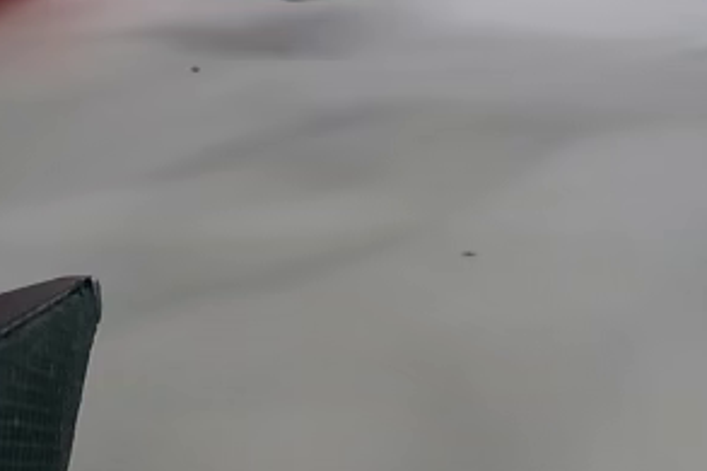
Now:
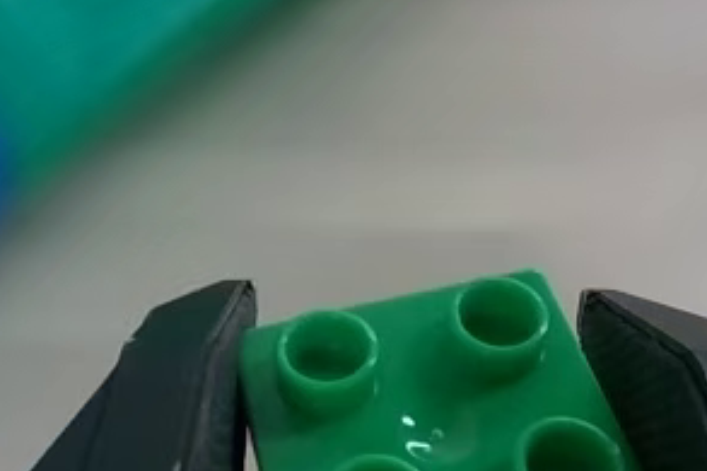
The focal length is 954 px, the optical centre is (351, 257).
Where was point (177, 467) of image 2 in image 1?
on the gripper
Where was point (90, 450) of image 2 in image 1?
on the gripper
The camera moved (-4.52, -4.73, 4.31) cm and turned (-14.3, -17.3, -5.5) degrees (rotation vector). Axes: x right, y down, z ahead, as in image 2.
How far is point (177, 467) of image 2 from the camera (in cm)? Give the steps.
In image 1: it moves with the camera, so can't triangulate
Depth by eye ~ 6.9 cm
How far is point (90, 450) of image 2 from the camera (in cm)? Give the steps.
In image 1: it moves with the camera, so can't triangulate
Depth by eye ~ 7.1 cm
